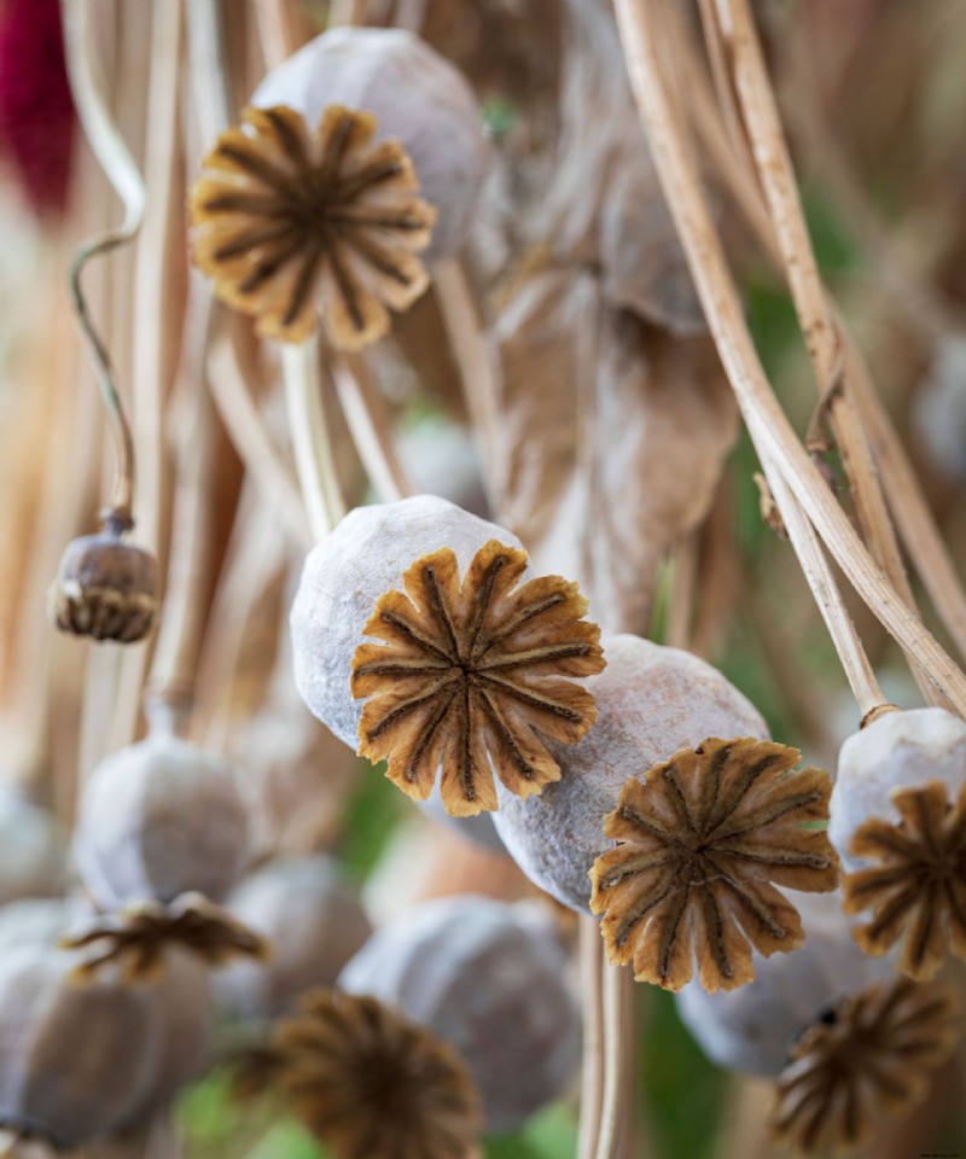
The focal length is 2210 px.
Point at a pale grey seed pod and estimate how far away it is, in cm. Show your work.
Location: (616, 753)
Opposite edges: (524, 872), (700, 662)
Span in the image = sqrt((700 - 524)^2 + (872 - 662)^2) = 274 px
Actual span: about 3.3 cm
Distance = focal length * actual span / span in the image = 2210 * 3.3 / 274 = 26.6 cm
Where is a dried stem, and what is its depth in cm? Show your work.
Location: (310, 435)
Opposite edges: (298, 343), (327, 534)
Span in the image = sqrt((327 - 298)^2 + (534 - 343)^2) = 193 px
Actual span: about 2.8 cm
Distance = focal length * actual span / span in the image = 2210 * 2.8 / 193 = 32.1 cm
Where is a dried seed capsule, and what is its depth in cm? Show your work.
Location: (442, 651)
Opposite edges: (326, 540), (558, 767)
Span in the image = sqrt((558 - 326)^2 + (767 - 540)^2) = 325 px
Actual span: about 3.8 cm
Distance = focal length * actual span / span in the image = 2210 * 3.8 / 325 = 25.8 cm
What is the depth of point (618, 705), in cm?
26.5
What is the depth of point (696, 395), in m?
0.395
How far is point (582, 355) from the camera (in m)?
0.409
